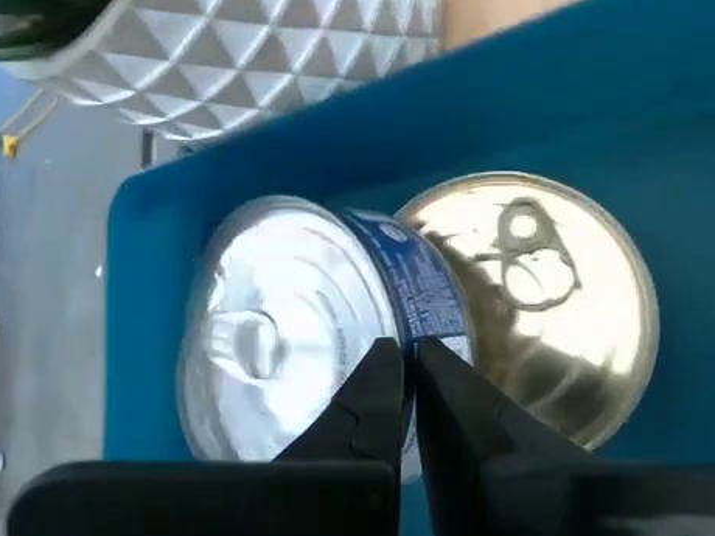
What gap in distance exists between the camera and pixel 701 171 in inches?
6.68

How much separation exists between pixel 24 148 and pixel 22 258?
582 mm

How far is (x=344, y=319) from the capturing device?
0.11m

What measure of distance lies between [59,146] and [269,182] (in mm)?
2523

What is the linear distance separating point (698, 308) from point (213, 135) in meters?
0.18

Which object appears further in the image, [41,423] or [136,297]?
[41,423]

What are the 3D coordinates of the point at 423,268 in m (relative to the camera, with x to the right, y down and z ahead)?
(0.015, 0.000, 0.119)

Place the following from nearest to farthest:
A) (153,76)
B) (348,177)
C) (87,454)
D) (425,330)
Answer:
(425,330)
(153,76)
(348,177)
(87,454)

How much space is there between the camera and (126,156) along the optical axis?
1987mm

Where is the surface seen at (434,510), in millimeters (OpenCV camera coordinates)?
(12, 39, 80)

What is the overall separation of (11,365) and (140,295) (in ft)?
8.57

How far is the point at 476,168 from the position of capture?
0.21 meters

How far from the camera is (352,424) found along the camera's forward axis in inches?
2.65

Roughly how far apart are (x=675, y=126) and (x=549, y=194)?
65 mm

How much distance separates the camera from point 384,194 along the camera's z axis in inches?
9.13

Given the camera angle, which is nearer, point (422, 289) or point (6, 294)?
point (422, 289)

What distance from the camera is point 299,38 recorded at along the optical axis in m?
0.16

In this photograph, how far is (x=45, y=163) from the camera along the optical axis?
92.84 inches

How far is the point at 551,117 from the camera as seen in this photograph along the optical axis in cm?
18.0

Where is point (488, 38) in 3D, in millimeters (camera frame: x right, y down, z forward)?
(39, -68, 148)

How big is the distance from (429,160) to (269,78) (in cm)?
7.6

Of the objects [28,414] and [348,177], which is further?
[28,414]

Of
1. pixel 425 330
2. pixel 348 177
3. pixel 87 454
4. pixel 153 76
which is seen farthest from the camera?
pixel 87 454
